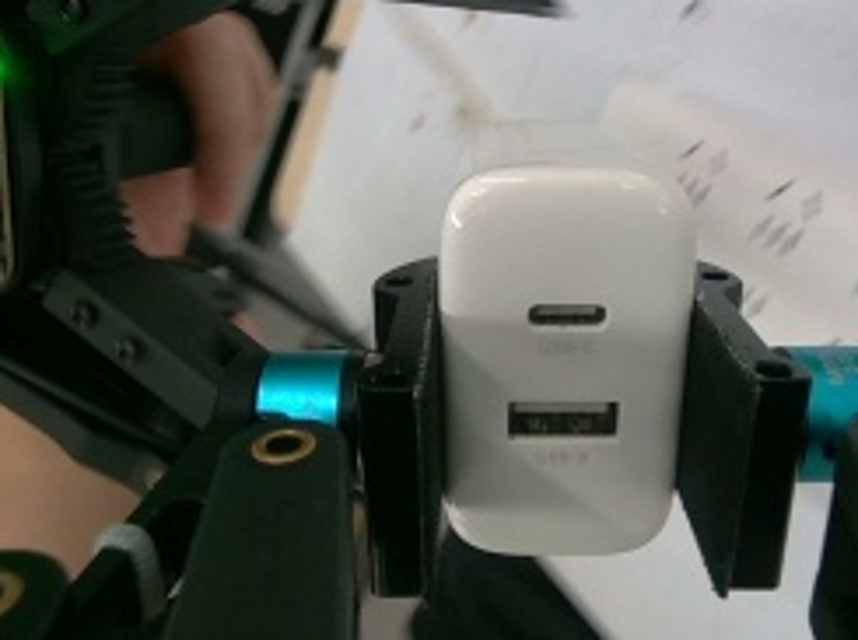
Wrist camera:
Could you estimate how far the white USB charger is from the camera?
3.6 inches
What's the minimum gripper opening that fits around the white USB charger?
1.2 inches
